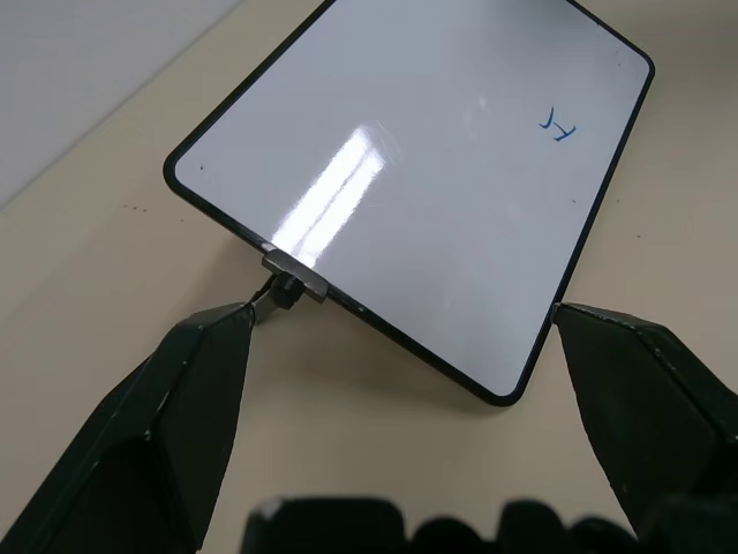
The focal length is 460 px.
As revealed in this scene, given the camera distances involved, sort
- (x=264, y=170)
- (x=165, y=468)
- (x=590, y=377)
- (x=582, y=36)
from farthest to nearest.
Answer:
(x=582, y=36)
(x=264, y=170)
(x=590, y=377)
(x=165, y=468)

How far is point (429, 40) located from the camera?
0.247 metres

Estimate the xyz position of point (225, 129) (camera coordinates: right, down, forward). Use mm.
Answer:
(-60, -63, 191)

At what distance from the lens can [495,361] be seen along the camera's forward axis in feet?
0.701

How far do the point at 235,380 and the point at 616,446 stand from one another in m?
0.070

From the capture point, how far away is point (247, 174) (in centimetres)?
19.0

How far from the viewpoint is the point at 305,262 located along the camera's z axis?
193 millimetres

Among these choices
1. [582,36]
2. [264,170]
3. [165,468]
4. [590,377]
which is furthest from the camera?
[582,36]

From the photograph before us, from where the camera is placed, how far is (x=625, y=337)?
7.7 centimetres

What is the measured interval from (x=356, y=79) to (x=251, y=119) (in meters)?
0.060

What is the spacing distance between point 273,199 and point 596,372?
0.145 m

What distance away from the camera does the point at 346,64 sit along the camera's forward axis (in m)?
0.223

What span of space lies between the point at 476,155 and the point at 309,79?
94mm

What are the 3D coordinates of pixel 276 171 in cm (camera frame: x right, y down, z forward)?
(-4.0, -4.6, 19.6)

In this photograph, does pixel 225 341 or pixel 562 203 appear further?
pixel 562 203

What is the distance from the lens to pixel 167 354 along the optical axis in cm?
6.8

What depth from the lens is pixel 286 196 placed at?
0.642 feet

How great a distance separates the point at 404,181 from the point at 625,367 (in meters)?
0.162

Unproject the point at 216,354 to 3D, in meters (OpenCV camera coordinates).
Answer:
(-0.026, 0.013, 0.077)

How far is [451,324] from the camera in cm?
21.4

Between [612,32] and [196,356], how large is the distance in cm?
34.2

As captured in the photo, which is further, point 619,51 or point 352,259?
point 619,51

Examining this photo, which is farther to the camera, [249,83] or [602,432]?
[249,83]
